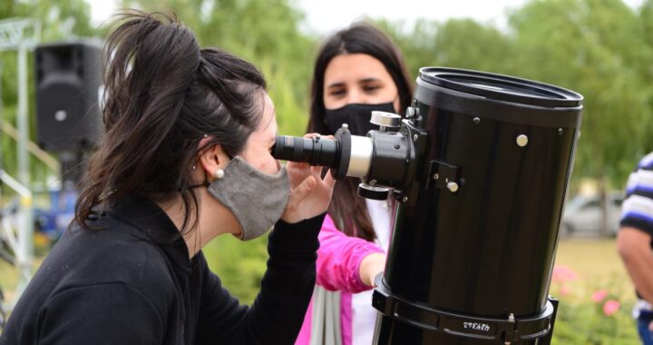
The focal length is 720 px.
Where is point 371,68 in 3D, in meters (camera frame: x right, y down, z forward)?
(0.13, -0.31, 2.13)

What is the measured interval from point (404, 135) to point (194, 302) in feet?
1.90

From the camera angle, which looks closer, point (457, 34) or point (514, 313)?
point (514, 313)

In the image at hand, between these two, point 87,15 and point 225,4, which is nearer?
point 87,15

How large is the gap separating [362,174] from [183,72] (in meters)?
0.38

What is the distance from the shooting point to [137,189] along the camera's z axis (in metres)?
1.33

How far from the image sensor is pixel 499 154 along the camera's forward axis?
3.96 feet

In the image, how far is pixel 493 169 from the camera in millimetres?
1209

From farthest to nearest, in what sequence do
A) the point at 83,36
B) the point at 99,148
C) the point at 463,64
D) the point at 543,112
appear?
the point at 463,64 → the point at 83,36 → the point at 99,148 → the point at 543,112

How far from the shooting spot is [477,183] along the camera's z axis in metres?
1.22

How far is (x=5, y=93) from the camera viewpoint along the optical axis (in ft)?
45.4

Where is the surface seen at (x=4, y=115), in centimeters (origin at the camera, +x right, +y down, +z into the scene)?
(-600, -106, 1350)

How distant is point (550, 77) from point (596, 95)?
1.71m

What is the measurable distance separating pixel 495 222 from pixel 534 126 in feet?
0.57

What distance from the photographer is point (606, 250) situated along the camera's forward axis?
17.8m

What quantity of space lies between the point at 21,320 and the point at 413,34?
25200 mm

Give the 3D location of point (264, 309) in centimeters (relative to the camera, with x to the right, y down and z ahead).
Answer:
(-15, 32, 172)

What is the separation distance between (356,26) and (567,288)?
11.2ft

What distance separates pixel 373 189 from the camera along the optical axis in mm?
1396

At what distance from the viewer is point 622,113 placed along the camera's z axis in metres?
18.8

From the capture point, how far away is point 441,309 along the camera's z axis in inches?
50.6

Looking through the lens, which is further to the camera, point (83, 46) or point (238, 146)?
point (83, 46)

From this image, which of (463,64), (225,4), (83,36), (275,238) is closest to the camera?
(275,238)
